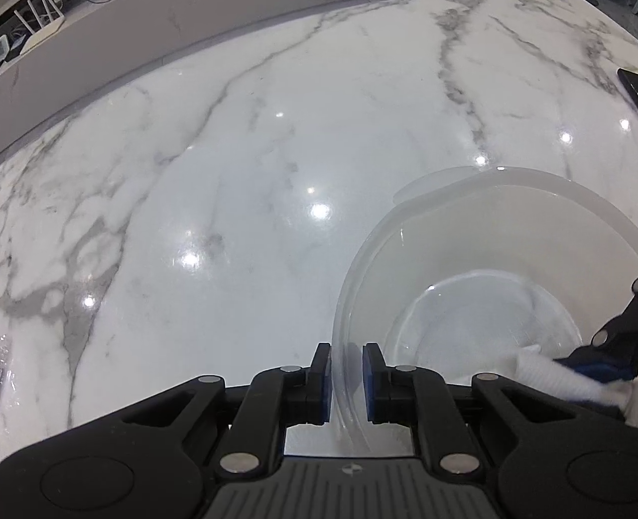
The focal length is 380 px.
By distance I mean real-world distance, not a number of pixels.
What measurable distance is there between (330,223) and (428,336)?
96 millimetres

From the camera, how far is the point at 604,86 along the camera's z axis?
11.18 inches

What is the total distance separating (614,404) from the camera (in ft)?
0.30

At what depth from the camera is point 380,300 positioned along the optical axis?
19.7 centimetres

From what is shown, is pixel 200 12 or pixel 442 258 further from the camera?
pixel 200 12

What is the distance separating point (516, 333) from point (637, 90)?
12.97 inches

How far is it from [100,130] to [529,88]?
436mm

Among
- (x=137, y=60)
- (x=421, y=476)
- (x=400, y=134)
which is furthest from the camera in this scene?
(x=137, y=60)

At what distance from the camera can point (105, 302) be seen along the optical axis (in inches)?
9.47

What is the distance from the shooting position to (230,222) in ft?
0.84

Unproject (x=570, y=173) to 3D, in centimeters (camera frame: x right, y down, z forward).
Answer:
(19.4, -6.9, 23.9)

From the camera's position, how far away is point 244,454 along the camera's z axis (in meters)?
0.06

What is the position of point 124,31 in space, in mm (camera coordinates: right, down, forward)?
(-688, -778, 991)

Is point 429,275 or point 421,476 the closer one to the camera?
point 421,476

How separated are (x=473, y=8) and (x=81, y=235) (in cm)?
50.1

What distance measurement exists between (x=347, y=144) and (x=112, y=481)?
0.862 ft

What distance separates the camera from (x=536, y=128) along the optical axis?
262 millimetres

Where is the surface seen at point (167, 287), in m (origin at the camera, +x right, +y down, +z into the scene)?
(-0.103, 0.018, 0.239)

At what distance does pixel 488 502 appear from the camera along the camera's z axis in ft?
0.15

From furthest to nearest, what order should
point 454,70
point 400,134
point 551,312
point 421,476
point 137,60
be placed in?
point 137,60 > point 454,70 > point 400,134 > point 551,312 > point 421,476

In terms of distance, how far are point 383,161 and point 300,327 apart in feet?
0.43

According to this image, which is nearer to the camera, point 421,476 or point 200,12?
point 421,476

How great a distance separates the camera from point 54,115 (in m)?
1.13
